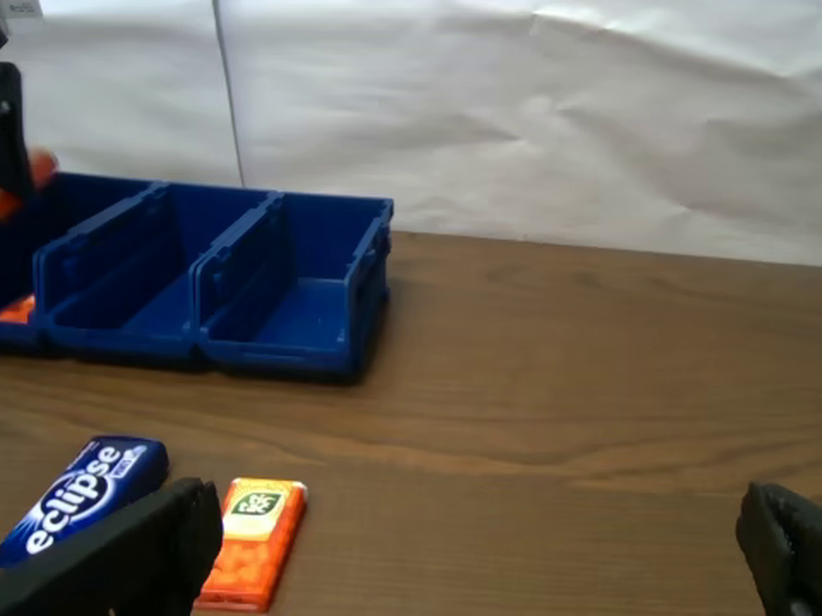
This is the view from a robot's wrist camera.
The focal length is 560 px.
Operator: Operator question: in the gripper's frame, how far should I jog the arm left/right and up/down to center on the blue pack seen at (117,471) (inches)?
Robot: Left: 7.2 inches and down: 4.8 inches.
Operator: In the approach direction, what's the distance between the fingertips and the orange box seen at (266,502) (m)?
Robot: 0.119 metres.
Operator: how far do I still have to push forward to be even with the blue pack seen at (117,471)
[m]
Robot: 0.126 metres.
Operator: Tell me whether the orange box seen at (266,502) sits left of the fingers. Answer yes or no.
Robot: Yes.
